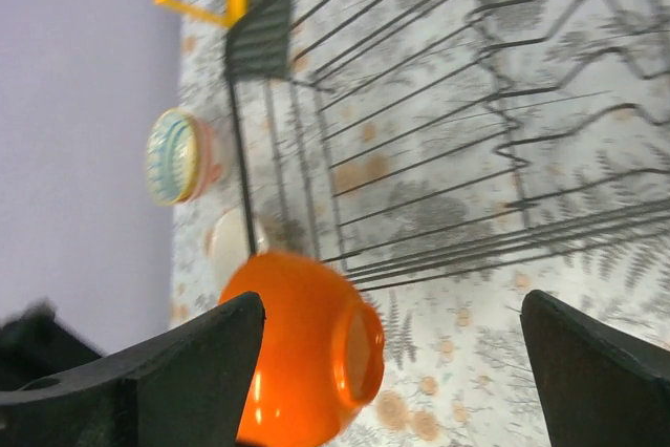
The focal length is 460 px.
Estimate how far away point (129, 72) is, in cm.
68.0
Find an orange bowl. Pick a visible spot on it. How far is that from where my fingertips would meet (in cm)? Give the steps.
Where the fingertips would meet: at (391, 301), depth ≈ 14.9 cm
Orange bowl: at (320, 361), depth ≈ 21.3 cm
Ahead = object depth − fingertip depth = 21.3 − 14.9 = 6.4 cm
Right of the fingertips ≈ -3.4 cm
Down from the fingertips ≈ 3.6 cm
Total distance = √(ahead² + right² + down²) = √(6.4² + (-3.4)² + 3.6²) = 8.1 cm
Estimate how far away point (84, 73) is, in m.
0.64
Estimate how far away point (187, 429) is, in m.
0.10
